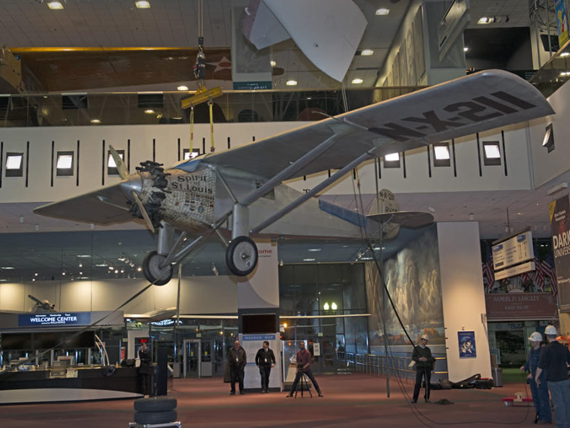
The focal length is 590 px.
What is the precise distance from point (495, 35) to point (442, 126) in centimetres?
1379

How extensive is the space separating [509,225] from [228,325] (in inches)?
502

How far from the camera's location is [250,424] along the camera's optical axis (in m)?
9.77

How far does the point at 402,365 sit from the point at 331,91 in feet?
35.6

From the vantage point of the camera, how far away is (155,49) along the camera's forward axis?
18429 mm

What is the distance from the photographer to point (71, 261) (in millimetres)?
17886

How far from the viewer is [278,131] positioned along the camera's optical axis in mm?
14672

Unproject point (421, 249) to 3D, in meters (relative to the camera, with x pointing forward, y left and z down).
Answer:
(19.10, -4.40, 1.16)

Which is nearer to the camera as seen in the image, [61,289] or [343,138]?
[343,138]

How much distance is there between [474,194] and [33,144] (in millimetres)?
11096

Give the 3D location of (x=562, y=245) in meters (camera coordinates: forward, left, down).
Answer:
(13.10, -6.15, 0.69)

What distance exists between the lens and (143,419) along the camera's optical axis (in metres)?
6.71

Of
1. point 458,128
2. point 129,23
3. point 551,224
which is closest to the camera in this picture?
point 458,128

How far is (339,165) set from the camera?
861cm

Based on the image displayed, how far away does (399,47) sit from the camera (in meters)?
18.4

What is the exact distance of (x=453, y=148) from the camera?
48.4ft

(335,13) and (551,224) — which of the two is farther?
(551,224)

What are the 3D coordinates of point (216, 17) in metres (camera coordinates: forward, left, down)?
(17.47, 2.01, -5.79)

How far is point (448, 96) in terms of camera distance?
21.7 feet

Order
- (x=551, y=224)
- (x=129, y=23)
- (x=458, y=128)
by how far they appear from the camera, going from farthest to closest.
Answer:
(x=129, y=23), (x=551, y=224), (x=458, y=128)

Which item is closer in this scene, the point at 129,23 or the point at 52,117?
the point at 52,117

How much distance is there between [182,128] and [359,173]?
454 cm

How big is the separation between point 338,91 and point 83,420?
8.96 meters
